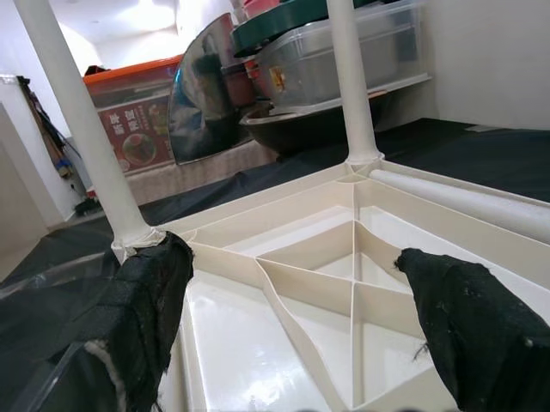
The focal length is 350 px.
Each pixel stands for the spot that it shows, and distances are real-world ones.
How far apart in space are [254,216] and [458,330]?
1.175ft

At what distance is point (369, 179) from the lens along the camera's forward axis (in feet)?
1.38

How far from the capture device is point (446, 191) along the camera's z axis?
1.130 ft

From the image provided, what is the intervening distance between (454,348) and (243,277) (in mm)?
266

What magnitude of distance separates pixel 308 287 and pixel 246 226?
0.573 ft

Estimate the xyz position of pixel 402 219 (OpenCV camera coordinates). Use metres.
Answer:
(0.130, 0.017, 0.366)

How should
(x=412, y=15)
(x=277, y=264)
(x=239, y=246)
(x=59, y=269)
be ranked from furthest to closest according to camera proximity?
(x=412, y=15) → (x=59, y=269) → (x=239, y=246) → (x=277, y=264)

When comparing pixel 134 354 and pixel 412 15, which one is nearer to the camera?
pixel 134 354

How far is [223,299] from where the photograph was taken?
1.048 ft

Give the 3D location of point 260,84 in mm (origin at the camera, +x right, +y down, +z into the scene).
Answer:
(-54, -354, 1039)

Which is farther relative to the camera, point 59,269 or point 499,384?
point 59,269

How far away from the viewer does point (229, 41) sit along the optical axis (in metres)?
1.01

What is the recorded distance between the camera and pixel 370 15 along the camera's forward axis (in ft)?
2.08

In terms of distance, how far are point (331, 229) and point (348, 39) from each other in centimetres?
25.2

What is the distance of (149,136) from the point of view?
97.6cm

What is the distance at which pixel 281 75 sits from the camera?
29.46 inches

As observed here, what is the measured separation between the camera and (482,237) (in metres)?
0.28

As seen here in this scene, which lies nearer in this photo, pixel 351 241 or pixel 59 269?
pixel 351 241

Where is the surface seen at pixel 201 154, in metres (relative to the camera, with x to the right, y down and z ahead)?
(-0.220, -0.140, 0.992)

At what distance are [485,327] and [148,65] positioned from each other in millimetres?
1017

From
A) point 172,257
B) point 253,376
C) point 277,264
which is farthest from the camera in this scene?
point 277,264

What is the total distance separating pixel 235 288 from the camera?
330mm

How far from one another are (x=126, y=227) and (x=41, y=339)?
0.460 ft
